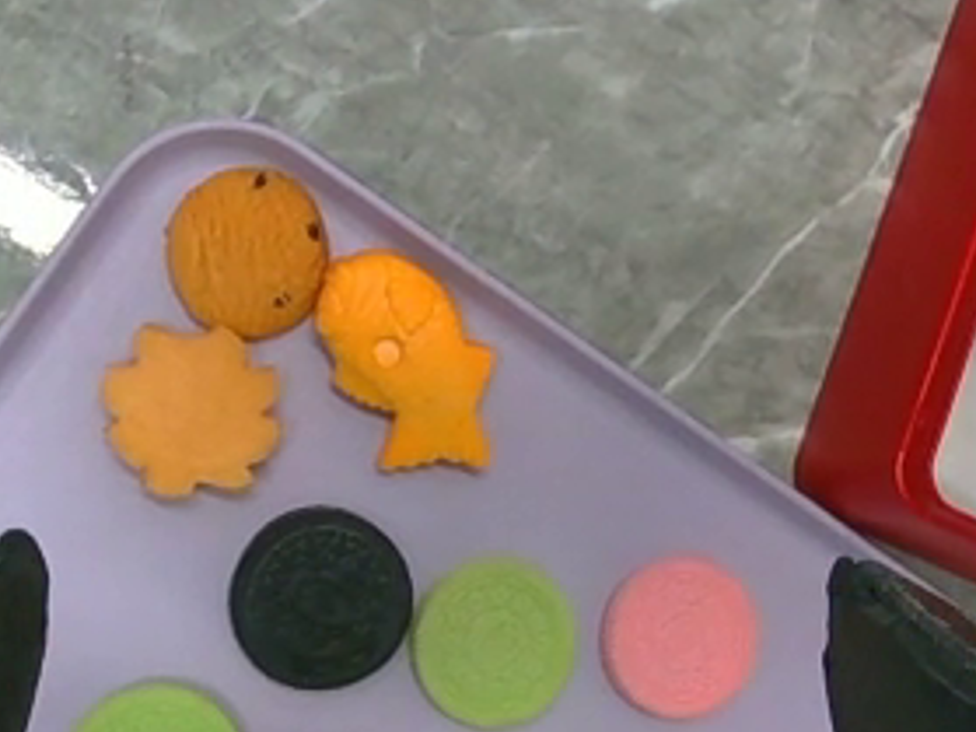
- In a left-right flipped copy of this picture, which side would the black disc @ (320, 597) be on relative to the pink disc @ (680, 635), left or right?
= right
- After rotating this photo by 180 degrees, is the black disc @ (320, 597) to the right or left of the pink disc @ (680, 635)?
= right
